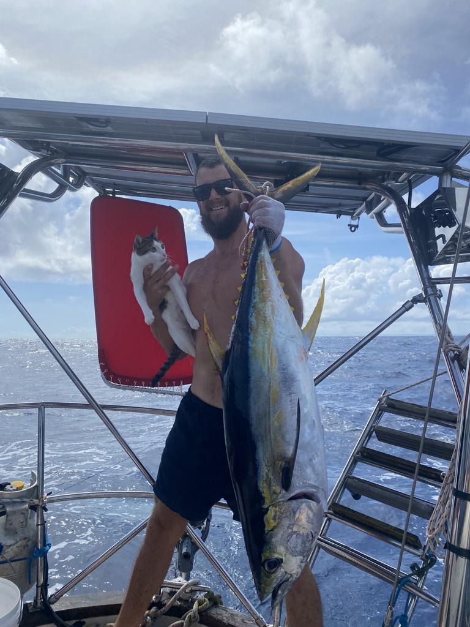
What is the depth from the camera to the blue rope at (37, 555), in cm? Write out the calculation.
Opposite edges: (47, 536), (28, 577)
Physical span across the view ≈ 19.5 cm
Apparent span = √((47 − 28)² + (577 − 536)²) = 45 px
Focal length ≈ 430 px
Distance from the camera = focal length × physical span / apparent span = 430 × 19.5 / 45 = 186.3 cm
